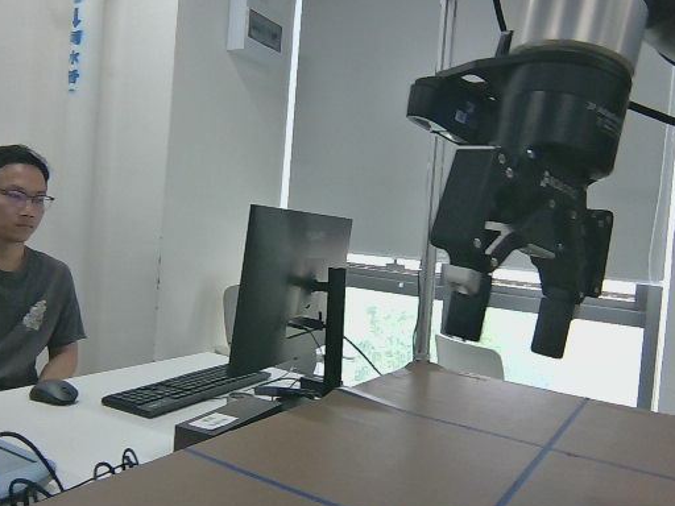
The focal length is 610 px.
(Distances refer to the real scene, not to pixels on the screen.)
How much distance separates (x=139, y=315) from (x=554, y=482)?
1948mm

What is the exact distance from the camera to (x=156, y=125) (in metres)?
2.41

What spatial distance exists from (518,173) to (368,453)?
625 mm

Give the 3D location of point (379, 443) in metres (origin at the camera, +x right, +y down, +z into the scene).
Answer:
(0.063, 0.287, 0.921)

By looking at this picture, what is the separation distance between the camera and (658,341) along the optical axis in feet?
7.87

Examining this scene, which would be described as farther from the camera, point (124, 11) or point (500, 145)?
point (124, 11)

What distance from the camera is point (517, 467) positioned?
0.88 m

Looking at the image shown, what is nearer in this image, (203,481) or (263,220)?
(203,481)

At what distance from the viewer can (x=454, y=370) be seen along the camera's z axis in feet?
4.71

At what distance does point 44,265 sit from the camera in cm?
181.5

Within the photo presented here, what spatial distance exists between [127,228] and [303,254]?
1.42m

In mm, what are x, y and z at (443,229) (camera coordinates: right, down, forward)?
(60, -13, 348)

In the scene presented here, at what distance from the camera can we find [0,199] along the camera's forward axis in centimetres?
165.6

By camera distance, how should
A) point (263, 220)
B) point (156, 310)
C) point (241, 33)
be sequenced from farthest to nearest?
point (241, 33) → point (156, 310) → point (263, 220)

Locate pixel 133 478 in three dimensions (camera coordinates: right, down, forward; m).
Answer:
(-0.243, 0.270, 0.733)

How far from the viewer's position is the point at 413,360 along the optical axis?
1.50 m

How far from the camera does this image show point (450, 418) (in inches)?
42.40

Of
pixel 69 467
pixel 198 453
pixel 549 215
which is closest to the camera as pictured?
pixel 549 215

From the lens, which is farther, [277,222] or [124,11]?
[124,11]

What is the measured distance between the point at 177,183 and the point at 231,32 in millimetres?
735

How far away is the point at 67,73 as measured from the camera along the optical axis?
8.430ft

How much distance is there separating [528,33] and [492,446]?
2.452 ft

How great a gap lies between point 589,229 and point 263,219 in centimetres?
79.1
